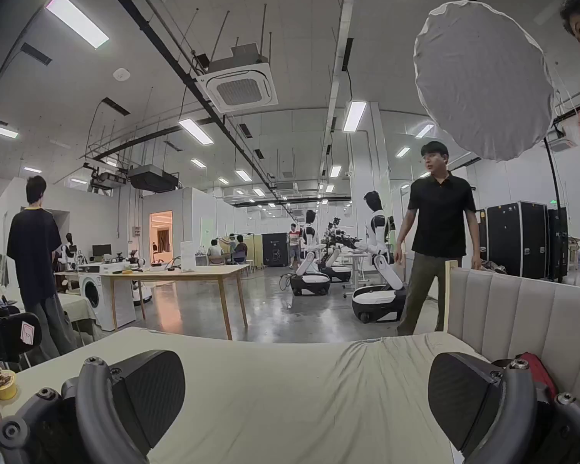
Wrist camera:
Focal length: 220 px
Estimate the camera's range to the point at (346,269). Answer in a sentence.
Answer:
The point at (346,269) is at a depth of 4801 mm.
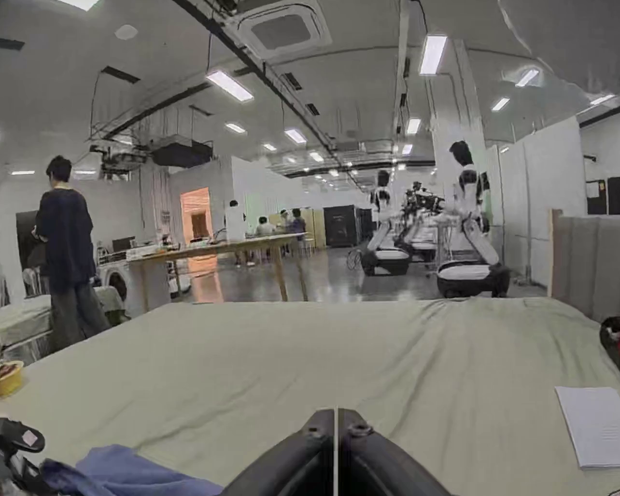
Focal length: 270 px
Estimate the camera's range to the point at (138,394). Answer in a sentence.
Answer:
The point at (138,394) is at a depth of 508 mm.
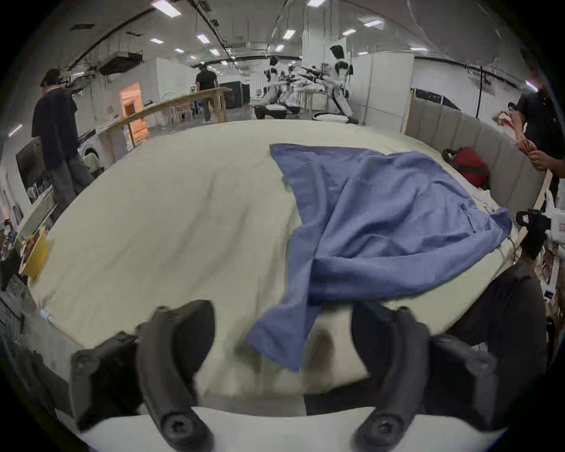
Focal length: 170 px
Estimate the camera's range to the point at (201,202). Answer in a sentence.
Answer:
The point at (201,202) is at a depth of 239 mm.
